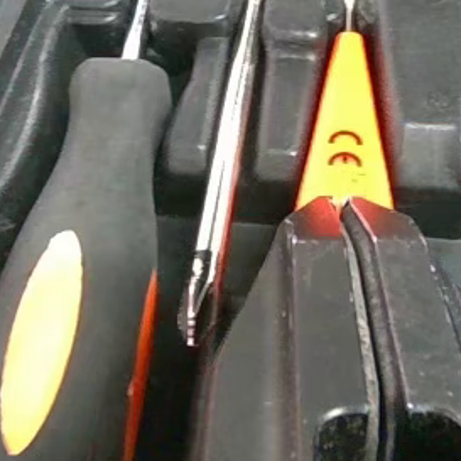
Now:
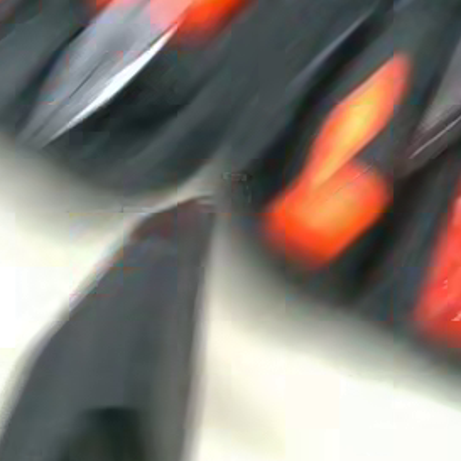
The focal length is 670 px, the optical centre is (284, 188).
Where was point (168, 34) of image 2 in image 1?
out of view
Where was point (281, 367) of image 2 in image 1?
out of view
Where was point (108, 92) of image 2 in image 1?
out of view
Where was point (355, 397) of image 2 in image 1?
out of view
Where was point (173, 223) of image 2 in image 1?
on the gripper
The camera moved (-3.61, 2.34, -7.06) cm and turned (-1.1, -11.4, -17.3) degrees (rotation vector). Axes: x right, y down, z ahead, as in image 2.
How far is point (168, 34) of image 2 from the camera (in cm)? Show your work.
Match in image 1: out of view, so can't triangulate
Depth by eye ~ 17.6 cm
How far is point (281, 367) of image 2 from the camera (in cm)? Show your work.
Match in image 1: out of view, so can't triangulate
Depth by eye ~ 14.7 cm
